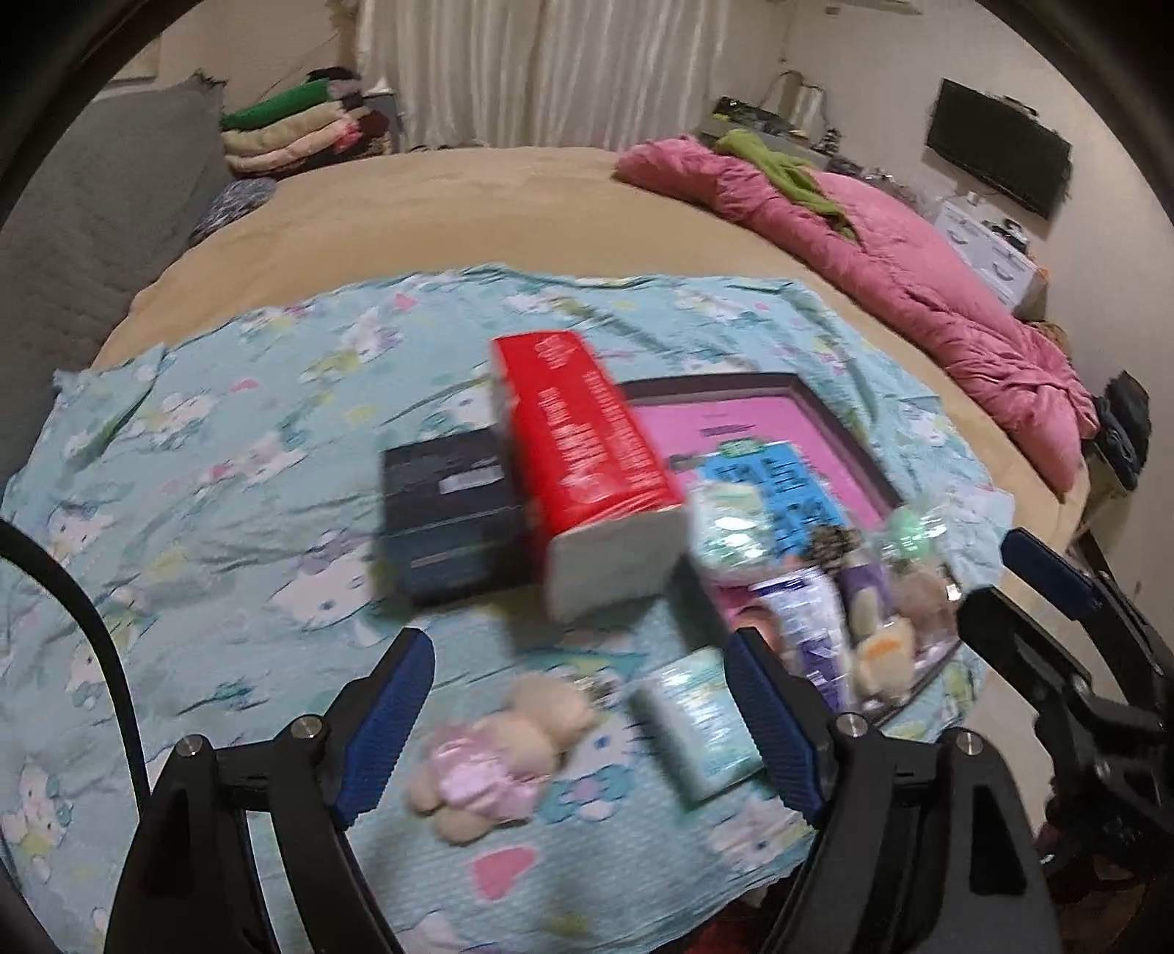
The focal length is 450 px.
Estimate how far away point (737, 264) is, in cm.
66.8
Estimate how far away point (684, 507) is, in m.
0.216
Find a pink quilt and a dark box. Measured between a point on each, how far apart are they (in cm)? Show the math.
Pink quilt: pixel (918, 287), depth ≈ 60.5 cm
Dark box: pixel (448, 514), depth ≈ 22.7 cm
Gap in the image plane ≈ 83.6 cm
Depth gap = 60.5 - 22.7 = 37.8 cm
Total distance = √(gap in the image plane² + depth gap²) = √(83.6² + 37.8²) = 91.7 cm
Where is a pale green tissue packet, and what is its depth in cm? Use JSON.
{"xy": [698, 734], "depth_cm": 20.2}
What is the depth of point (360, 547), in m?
0.280
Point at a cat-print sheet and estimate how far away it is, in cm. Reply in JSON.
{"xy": [221, 514], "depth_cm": 26.6}
